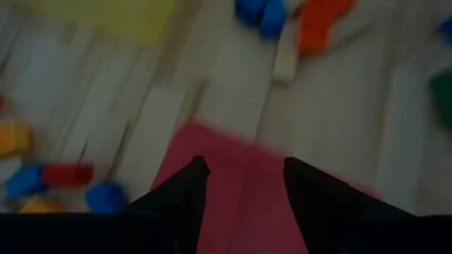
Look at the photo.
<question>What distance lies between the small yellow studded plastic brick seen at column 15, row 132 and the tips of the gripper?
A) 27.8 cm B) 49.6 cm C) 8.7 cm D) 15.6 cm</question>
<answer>A)</answer>
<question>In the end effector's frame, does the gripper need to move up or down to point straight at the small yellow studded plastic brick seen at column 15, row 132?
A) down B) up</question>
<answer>A)</answer>
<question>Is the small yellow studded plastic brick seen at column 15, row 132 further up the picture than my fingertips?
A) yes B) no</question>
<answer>A)</answer>
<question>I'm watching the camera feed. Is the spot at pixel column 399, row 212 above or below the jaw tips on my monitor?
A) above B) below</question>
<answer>B)</answer>
